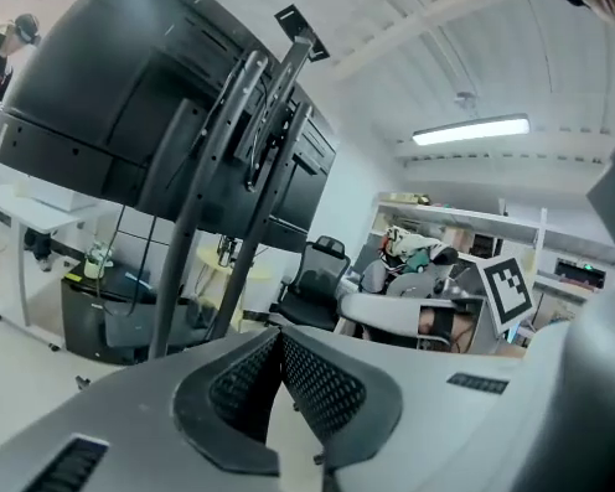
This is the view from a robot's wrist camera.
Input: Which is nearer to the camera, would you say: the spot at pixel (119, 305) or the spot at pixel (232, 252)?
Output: The spot at pixel (119, 305).
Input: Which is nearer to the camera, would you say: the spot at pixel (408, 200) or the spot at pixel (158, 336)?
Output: The spot at pixel (158, 336).
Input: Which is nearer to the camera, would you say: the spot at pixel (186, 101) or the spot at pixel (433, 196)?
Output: The spot at pixel (186, 101).
